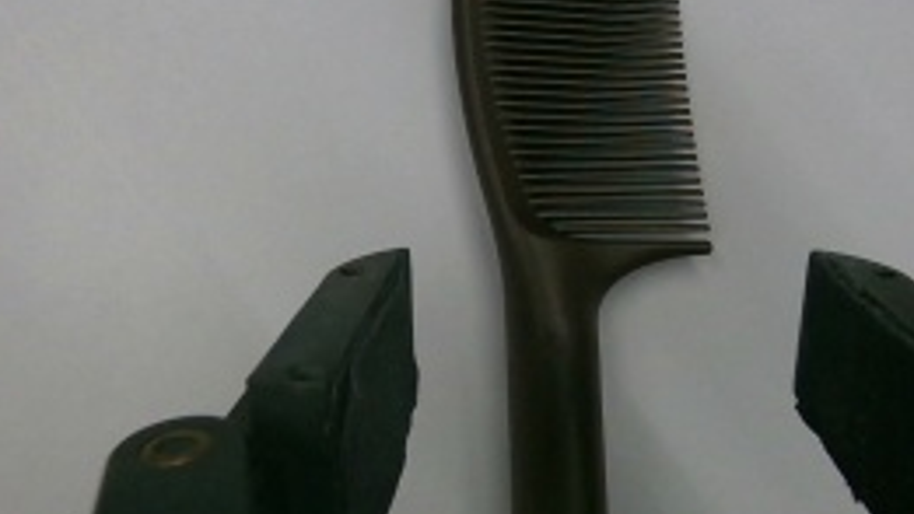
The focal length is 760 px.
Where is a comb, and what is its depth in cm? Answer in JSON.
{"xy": [583, 103], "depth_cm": 16.6}
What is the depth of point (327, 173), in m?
0.162
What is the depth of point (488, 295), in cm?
16.3
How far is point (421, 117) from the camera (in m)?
0.166
